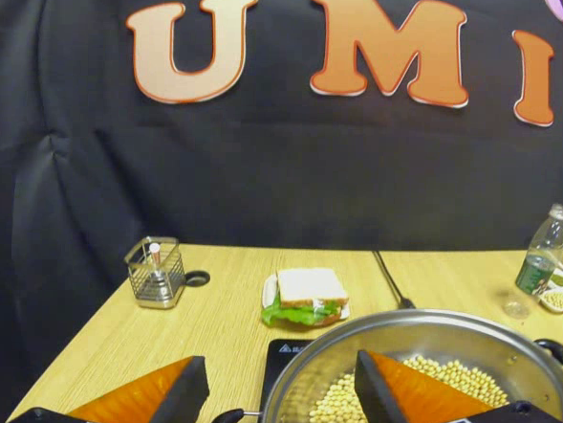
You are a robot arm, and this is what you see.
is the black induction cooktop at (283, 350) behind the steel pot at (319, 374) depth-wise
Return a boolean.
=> true
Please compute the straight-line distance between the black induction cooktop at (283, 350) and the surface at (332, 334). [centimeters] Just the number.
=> 11.8
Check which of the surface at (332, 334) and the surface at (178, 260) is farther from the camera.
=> surface at (178, 260)
